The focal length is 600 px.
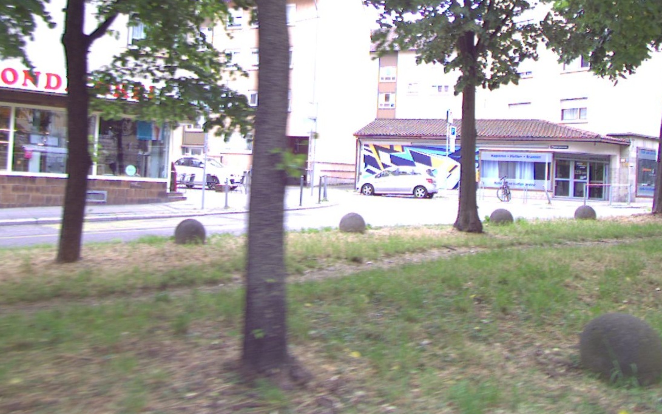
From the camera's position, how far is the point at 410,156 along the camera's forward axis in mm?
36117

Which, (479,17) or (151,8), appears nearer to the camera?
(151,8)

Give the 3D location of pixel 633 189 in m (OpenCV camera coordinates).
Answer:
(16.51, -1.02, 34.25)

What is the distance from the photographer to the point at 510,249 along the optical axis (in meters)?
8.66

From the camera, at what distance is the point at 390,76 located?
2531 inches

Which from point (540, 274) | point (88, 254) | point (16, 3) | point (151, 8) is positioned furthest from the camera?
point (88, 254)

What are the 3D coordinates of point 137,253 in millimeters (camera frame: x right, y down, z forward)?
(-2483, 572, 7569)

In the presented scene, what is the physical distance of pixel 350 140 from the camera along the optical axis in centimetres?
4527

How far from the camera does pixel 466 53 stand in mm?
10697

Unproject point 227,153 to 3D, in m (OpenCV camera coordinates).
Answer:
(-7.14, -3.53, 40.41)

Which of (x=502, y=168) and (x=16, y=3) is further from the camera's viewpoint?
(x=502, y=168)

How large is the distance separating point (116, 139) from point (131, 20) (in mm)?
15642

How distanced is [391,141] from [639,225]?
24540 millimetres

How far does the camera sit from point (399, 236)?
9516mm

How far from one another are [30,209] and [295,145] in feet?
45.2

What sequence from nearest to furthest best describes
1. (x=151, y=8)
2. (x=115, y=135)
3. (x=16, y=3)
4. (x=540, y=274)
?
(x=16, y=3), (x=151, y=8), (x=540, y=274), (x=115, y=135)

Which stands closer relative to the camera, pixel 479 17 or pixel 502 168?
pixel 479 17

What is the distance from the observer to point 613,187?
3392cm

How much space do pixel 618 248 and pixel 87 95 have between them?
24.7 ft

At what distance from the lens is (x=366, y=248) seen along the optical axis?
8.44 metres

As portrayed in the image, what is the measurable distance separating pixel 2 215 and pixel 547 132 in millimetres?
27325

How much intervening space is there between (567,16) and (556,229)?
3.86 metres

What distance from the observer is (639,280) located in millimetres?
6709
